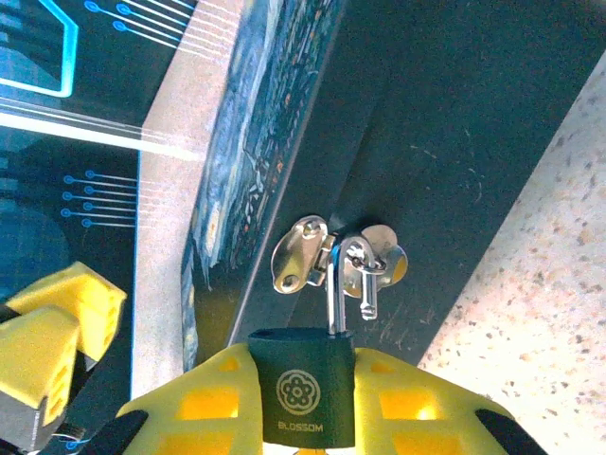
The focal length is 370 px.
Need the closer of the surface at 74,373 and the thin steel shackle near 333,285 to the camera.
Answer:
the thin steel shackle near 333,285
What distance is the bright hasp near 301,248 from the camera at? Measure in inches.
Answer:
about 3.9 inches
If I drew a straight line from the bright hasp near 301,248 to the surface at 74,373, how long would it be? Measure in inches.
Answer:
about 6.8 inches
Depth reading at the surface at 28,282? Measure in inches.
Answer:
about 27.9 inches
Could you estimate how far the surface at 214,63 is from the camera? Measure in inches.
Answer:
about 17.3 inches
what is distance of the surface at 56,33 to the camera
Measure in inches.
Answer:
about 22.7 inches
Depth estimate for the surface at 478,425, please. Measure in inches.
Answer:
about 2.3 inches
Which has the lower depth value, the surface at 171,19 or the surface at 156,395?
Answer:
the surface at 156,395
